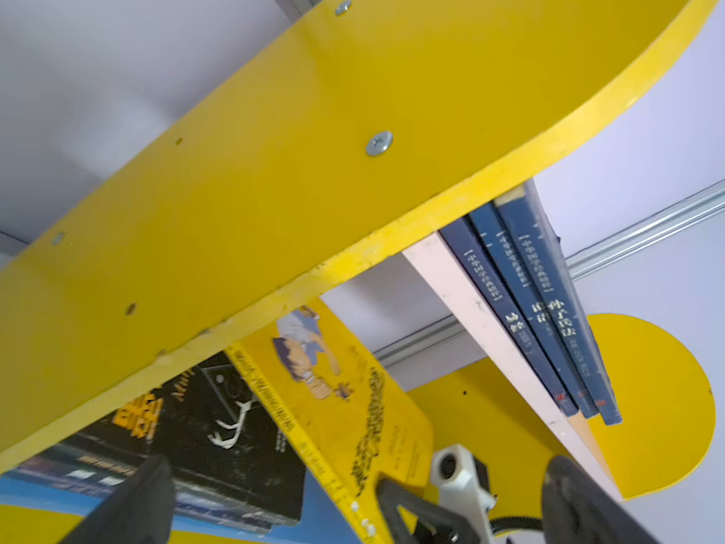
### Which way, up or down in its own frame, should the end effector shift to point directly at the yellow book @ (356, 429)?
You'd move down.

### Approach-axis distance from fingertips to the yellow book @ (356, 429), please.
Still 16.2 centimeters.

